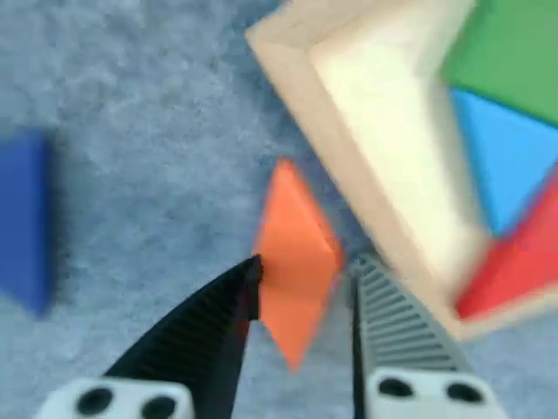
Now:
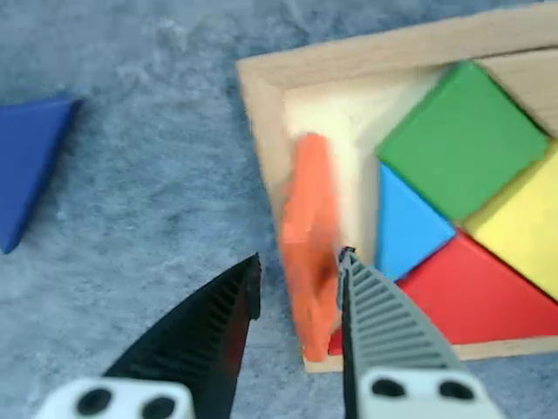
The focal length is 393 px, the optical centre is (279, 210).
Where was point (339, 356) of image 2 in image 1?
hidden
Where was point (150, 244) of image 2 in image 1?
[188, 264]
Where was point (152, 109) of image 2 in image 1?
[133, 115]
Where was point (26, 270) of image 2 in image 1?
[71, 327]
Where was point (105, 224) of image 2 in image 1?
[131, 259]
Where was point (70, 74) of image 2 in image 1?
[26, 107]
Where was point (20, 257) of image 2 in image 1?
[62, 316]
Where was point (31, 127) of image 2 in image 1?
[8, 183]
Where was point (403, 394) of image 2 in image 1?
on the gripper
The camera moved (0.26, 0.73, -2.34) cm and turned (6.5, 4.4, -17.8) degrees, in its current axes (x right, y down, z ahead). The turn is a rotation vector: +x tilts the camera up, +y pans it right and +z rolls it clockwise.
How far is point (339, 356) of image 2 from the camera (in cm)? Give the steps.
Match in image 1: hidden, so can't triangulate
Depth ≈ 15.6 cm
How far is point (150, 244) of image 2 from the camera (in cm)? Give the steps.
Match in image 1: (188, 264)
Lens distortion: small
Without the rotation = (188, 264) rotated by (-6.5, -4.4, 17.8) degrees = (134, 275)
Disparity in y = 275 − 244 = 31 px
Pixels from centre = 275 − 210 = 65 px
Depth = (focal length × move down − pixels from centre × move ahead) ÷ disparity = (393 × 0.73 − 65 × (-2.34)) ÷ 31 = (286.89 − (-152.1)) ÷ 31 = 438.99 ÷ 31 = 14.2 cm
